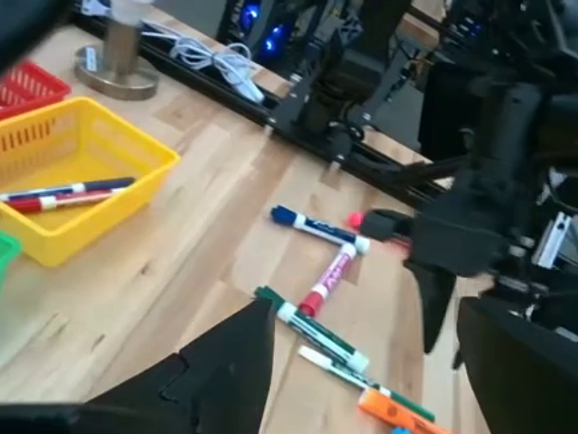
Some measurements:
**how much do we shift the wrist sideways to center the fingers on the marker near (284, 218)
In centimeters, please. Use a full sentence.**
The off-center distance of the marker near (284, 218) from the gripper centerline is 6.3 centimeters left.

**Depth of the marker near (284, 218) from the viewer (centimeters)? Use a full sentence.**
Looking through the camera, the marker near (284, 218) is about 48.8 centimeters away.

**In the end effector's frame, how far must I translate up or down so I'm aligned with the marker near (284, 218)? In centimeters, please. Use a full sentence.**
The up/down offset of the marker near (284, 218) from the tool axis, in the end effector's frame, is 8.3 centimeters down.

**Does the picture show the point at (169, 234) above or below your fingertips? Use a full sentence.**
In the picture, the point at (169, 234) is above the fingertips.

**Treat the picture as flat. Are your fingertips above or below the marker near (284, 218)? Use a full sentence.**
In the picture, the fingertips are below the marker near (284, 218).

